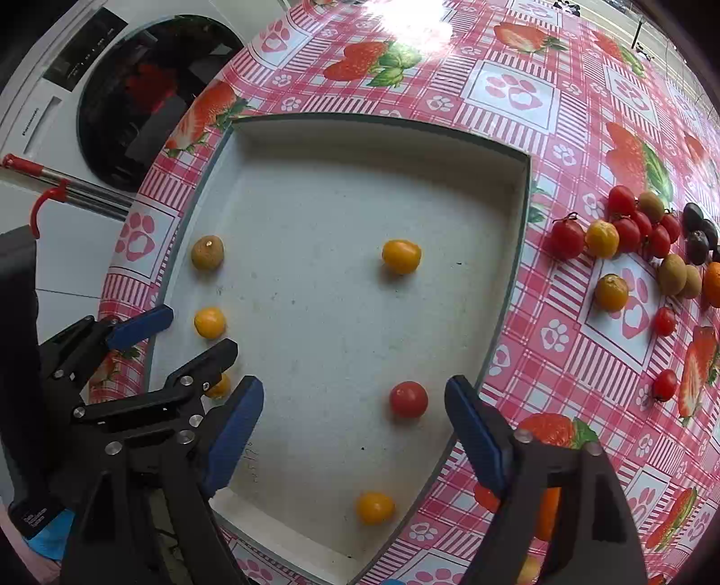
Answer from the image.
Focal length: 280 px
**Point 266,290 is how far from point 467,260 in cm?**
12.8

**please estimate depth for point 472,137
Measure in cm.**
11.8

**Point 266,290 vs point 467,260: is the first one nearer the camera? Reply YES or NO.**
NO

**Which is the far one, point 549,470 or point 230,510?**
point 230,510

